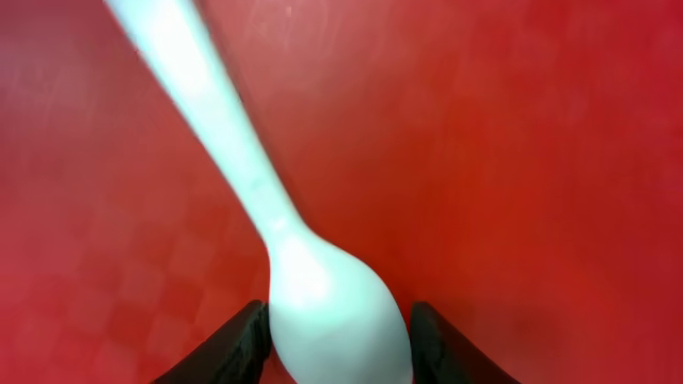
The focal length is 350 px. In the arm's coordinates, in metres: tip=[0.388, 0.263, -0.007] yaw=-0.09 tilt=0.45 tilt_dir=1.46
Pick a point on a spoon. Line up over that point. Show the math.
Spoon: at (320, 299)
Going straight down, the gripper lands at: (337, 318)
Gap right in the picture ≈ -0.005 m
Gap up in the picture ≈ 0.006 m
Picture right, in the arm's axes = (cos(yaw), sin(yaw)) = (cos(-0.09), sin(-0.09)) = (0.996, -0.090)
Picture up, in the arm's axes = (-sin(yaw), cos(yaw)) = (0.090, 0.996)
Move = gap right × picture right + gap up × picture up = -0.005 × (0.996, -0.090) + 0.006 × (0.090, 0.996) = (-0.004, 0.006) m
New position = tip + move = (0.388, 0.263) + (-0.004, 0.006) = (0.384, 0.269) m
Distance to move = √((-0.004)² + 0.006²) = 0.007 m
Lined up to begin with (within 0.02 m)? 0.007 < 0.02, so yes
